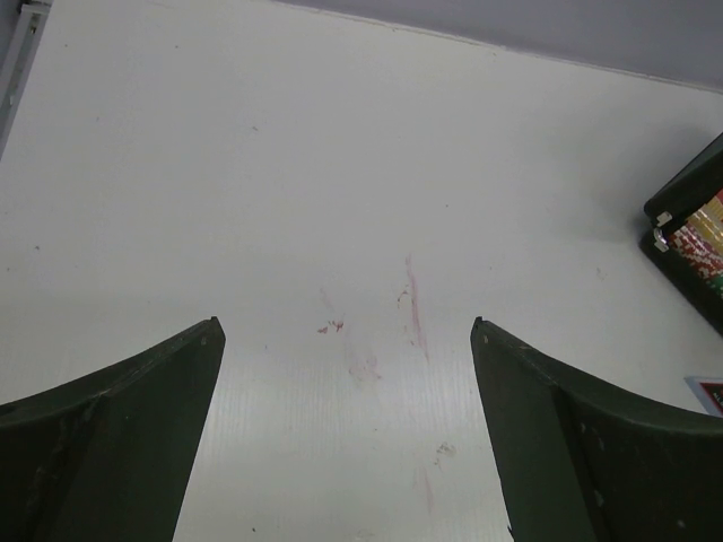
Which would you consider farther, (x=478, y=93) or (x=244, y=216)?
(x=478, y=93)

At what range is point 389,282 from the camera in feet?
1.469

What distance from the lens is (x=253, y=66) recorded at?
0.514 m

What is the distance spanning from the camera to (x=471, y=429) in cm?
41.0

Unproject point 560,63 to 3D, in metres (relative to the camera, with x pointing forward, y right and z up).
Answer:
(0.652, 0.293, 0.317)

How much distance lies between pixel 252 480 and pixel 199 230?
22.8cm

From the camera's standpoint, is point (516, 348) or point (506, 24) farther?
point (506, 24)

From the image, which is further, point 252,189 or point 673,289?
point 673,289

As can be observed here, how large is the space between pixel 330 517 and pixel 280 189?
31.0 centimetres

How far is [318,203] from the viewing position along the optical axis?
46.3cm

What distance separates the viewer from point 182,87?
0.478 meters

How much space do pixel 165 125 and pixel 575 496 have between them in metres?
0.490

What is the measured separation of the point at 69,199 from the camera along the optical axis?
0.402m

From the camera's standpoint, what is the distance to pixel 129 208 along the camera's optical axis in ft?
1.355

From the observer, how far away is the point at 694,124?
673 millimetres

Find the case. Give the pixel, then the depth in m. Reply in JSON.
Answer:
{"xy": [689, 198], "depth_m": 0.480}

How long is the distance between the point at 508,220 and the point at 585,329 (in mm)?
147

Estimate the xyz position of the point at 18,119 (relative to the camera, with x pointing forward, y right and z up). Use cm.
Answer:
(42.1, -33.2, 15.1)
